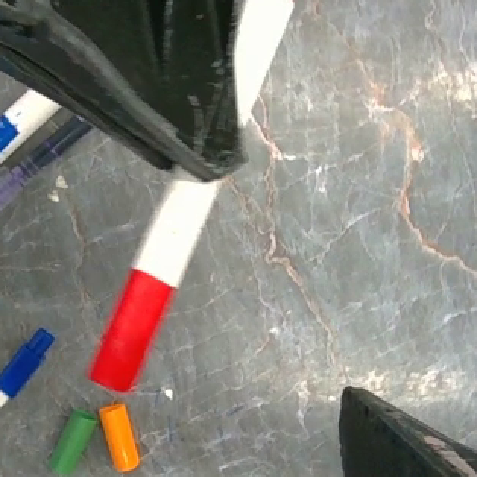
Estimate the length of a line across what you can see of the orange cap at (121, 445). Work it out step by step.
True size ≈ 3.3 cm
Edges: (110, 404), (129, 471)
Apparent size = √((129 − 110)² + (471 − 404)²) = 70 px
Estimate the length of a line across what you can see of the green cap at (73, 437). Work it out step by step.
True size ≈ 3.2 cm
Edges: (57, 471), (87, 412)
Apparent size = √((87 − 57)² + (471 − 412)²) = 66 px
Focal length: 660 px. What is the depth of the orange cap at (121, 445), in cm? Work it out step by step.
Depth = focal length × true size / apparent size = 660 × 3.3 / 70 = 31.1 cm
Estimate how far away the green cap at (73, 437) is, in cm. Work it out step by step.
Depth = focal length × true size / apparent size = 660 × 3.2 / 66 = 32.0 cm
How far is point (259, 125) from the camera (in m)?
0.303
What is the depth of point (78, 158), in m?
0.303
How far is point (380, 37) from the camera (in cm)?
30.0
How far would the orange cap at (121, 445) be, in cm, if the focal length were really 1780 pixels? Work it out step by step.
Depth = focal length × true size / apparent size = 1780 × 3.3 / 70 = 83.9 cm
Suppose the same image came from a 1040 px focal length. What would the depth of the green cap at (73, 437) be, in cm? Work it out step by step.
Depth = focal length × true size / apparent size = 1040 × 3.2 / 66 = 50.4 cm
